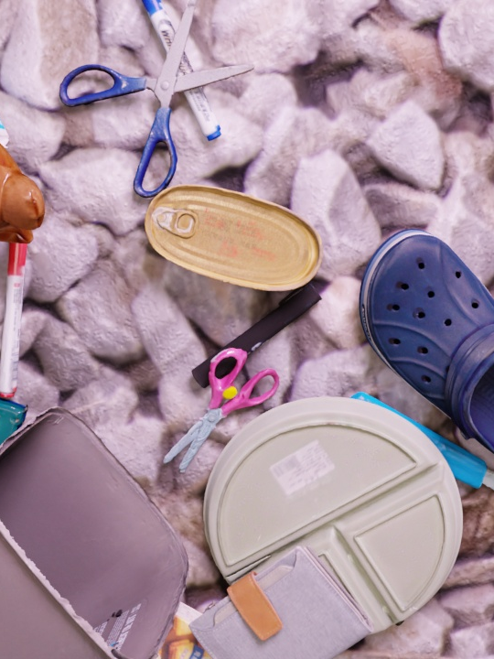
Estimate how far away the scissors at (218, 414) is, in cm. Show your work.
Edges: (163, 462), (272, 368)
Real span across the line of sight ≈ 12.8 cm
Apparent span = √((272 − 163)² + (462 − 368)²) = 144 px
Focal length ≈ 840 px
Distance from the camera = focal length × real span / apparent span = 840 × 12.8 / 144 = 74.7 cm
